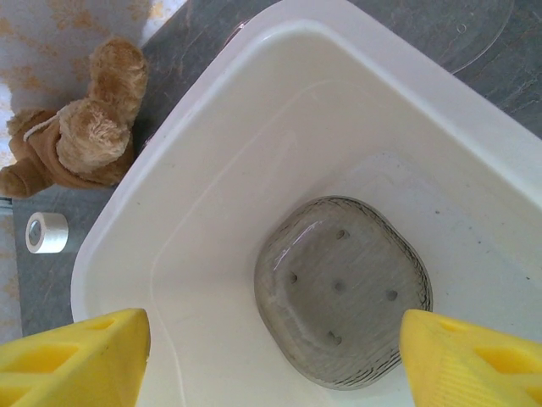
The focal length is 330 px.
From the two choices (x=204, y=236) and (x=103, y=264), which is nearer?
(x=103, y=264)

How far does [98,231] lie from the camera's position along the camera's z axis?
0.199 m

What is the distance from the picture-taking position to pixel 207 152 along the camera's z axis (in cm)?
19.4

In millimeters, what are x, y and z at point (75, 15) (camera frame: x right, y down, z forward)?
(-260, -242, 429)

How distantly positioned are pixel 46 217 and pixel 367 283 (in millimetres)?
520

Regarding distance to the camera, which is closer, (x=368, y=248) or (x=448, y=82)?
(x=448, y=82)

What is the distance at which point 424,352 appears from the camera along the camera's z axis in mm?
80

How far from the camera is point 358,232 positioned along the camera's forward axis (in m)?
0.284

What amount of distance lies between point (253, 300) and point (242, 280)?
0.022 metres

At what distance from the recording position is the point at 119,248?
0.208 m

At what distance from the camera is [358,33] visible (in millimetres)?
126

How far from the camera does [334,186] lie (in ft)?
1.005

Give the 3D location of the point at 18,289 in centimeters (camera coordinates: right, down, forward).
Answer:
(-53.0, 18.4, 67.8)

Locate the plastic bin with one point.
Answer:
(203, 186)

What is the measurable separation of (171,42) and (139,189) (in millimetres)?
356

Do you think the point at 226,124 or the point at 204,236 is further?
the point at 204,236

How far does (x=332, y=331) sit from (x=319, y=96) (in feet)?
0.656

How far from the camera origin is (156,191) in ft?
0.640
